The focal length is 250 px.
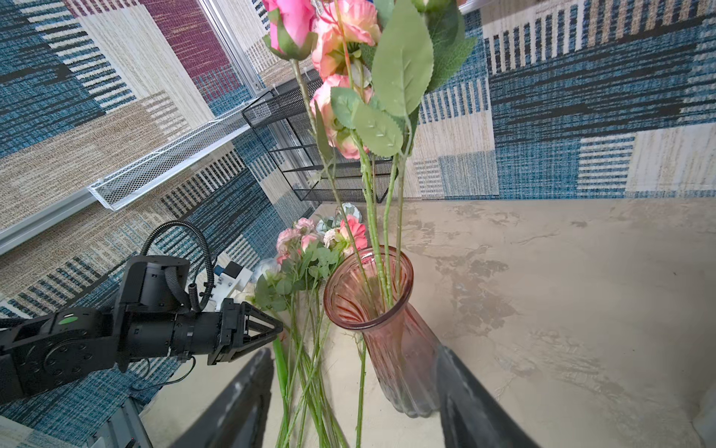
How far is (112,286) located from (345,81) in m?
0.69

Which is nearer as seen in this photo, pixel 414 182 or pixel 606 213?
pixel 606 213

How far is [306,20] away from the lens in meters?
0.23

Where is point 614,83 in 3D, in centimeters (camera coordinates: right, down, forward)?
(41.5, -20.6, 40.1)

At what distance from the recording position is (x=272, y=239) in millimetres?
880

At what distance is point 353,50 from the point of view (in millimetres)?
233

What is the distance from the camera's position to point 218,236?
0.74 meters

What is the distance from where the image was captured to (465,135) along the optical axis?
0.57 m

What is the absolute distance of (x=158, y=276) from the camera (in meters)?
0.32

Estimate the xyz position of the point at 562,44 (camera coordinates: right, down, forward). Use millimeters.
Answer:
(335, -265, 404)

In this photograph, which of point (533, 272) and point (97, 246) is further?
point (97, 246)

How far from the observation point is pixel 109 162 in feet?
1.83

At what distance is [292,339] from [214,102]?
2.101 feet

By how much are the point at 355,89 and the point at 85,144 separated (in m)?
0.63

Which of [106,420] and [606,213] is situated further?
[106,420]

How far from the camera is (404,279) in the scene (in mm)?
251

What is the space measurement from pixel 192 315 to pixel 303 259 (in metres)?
0.30

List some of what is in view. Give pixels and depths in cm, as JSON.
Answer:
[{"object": "vase", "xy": [391, 349], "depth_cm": 26.5}]
